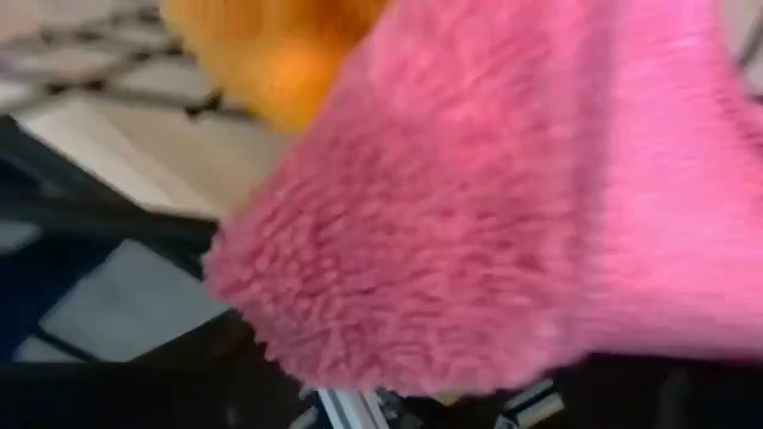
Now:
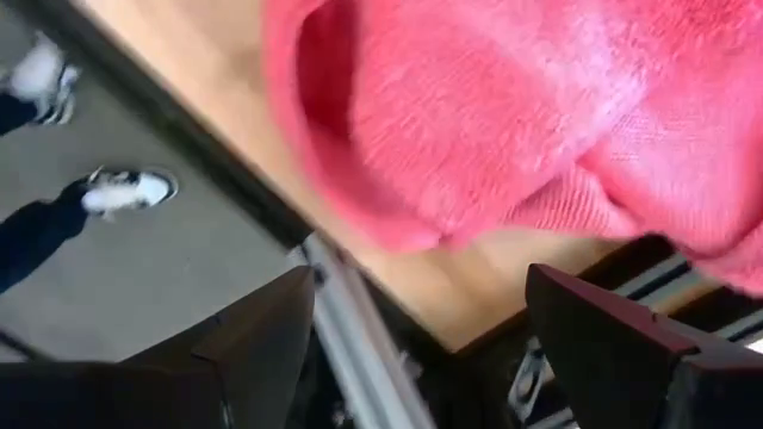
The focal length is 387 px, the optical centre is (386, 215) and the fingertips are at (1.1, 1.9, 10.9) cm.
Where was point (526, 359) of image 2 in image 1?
[499, 420]
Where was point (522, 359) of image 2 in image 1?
[496, 420]
